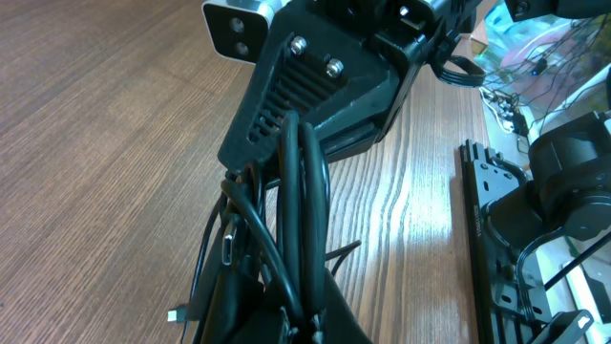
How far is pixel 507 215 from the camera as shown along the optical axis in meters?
0.334

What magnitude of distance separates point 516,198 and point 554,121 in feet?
7.364

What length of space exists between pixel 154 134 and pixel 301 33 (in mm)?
258

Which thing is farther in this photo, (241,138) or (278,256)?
(241,138)

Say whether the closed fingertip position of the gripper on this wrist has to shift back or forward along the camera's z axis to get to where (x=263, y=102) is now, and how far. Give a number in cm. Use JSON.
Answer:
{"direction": "forward", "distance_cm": 4.1}

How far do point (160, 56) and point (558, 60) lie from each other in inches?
98.21

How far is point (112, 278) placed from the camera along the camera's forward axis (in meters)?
0.249

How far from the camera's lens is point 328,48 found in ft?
0.443

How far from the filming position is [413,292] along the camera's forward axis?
31.4cm

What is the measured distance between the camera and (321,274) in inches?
3.07

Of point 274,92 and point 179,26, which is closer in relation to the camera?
point 274,92

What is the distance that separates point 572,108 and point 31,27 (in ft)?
8.379

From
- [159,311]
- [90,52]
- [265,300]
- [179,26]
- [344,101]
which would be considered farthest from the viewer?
[179,26]

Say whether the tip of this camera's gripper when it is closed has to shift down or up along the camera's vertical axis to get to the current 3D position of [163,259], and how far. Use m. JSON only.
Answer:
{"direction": "down", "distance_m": 0.042}

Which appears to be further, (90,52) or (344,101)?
(90,52)

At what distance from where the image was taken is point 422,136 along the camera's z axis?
46.3 centimetres

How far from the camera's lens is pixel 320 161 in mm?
89

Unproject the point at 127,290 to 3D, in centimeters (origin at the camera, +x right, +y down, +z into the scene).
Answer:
(-14.4, 9.5, 24.7)

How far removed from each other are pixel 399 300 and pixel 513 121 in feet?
7.922

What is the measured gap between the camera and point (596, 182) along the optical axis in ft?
0.810

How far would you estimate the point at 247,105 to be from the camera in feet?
0.447

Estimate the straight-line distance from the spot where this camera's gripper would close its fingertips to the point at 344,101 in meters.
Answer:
0.073

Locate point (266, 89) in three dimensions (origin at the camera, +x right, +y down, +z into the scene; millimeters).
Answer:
(-17, -37, 137)

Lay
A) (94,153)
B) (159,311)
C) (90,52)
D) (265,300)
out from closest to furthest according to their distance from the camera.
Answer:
1. (265,300)
2. (159,311)
3. (94,153)
4. (90,52)

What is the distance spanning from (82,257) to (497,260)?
403 millimetres

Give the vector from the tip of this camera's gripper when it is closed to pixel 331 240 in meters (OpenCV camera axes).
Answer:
(0.028, 0.037, 0.228)

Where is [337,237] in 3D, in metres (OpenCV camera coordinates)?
(0.033, 0.068, 0.326)
